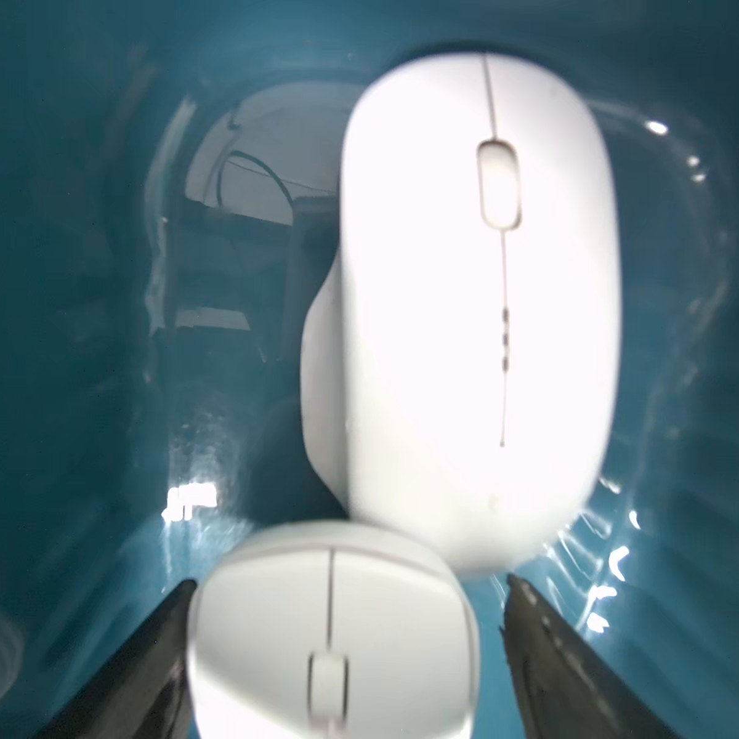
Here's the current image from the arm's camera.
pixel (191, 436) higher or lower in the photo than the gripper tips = higher
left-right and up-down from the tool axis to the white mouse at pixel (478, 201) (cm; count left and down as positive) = [-2.3, -7.9]
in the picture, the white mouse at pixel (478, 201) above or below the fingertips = above
